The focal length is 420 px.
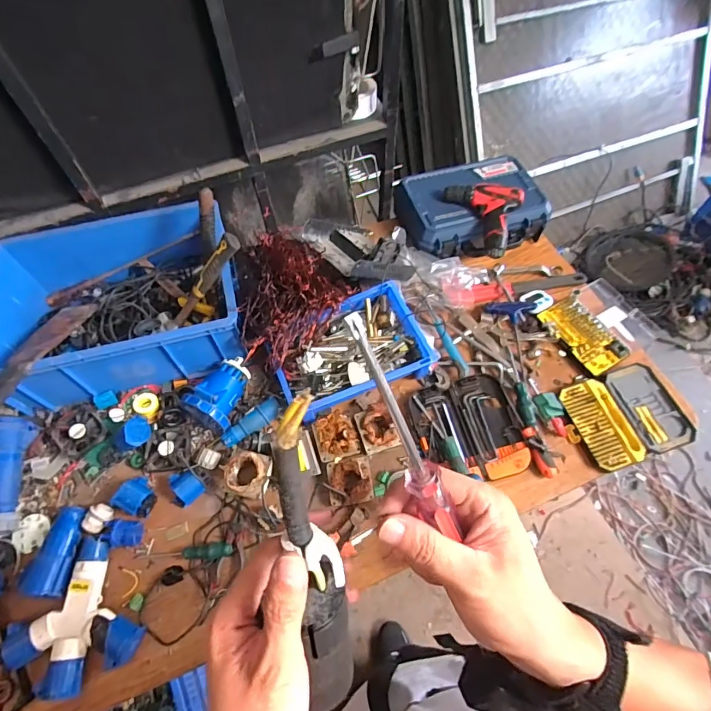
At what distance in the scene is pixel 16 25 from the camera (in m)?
0.682

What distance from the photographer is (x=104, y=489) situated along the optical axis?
83.5 centimetres

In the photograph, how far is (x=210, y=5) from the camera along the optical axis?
0.759 meters

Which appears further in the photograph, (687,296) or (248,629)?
(687,296)

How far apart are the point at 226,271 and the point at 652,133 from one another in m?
2.418

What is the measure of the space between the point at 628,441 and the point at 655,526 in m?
0.963

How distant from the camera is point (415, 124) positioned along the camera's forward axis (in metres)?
2.007

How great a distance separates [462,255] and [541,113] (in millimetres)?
1206

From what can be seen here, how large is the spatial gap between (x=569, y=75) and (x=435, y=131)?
595 mm

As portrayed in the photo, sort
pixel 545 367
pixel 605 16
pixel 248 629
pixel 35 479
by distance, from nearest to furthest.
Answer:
pixel 248 629 → pixel 35 479 → pixel 545 367 → pixel 605 16

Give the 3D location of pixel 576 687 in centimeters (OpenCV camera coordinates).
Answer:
(13.0, 19.5, 24.9)

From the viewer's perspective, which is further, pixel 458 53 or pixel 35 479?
pixel 458 53

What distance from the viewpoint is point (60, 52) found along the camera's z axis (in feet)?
2.421

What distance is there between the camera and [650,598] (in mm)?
1397

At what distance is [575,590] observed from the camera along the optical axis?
1.348 m

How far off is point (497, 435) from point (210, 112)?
3.013ft

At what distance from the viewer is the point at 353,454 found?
827 mm

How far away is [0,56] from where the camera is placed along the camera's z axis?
0.699m

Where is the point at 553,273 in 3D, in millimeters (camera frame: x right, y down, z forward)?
(516, -215, 1106)

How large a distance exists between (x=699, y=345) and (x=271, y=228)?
208.5 centimetres

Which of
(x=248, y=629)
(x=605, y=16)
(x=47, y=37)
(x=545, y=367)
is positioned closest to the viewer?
(x=248, y=629)

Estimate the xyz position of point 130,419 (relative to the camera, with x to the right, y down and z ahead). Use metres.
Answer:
(-0.451, 0.128, 0.853)
